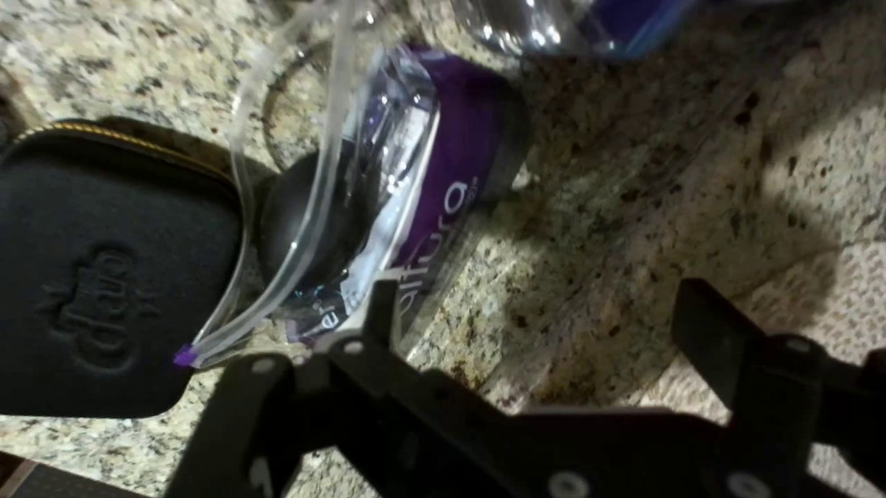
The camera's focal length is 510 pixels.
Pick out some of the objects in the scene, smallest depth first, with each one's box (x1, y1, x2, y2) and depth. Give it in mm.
- clear plastic bottle: [451, 0, 698, 59]; 203 mm
- black zippered case: [0, 121, 242, 418]; 223 mm
- purple plastic package: [277, 46, 529, 344]; 255 mm
- black round object: [257, 142, 370, 289]; 260 mm
- clear plastic tube: [177, 0, 362, 368]; 262 mm
- beige patterned cloth: [641, 242, 886, 497]; 318 mm

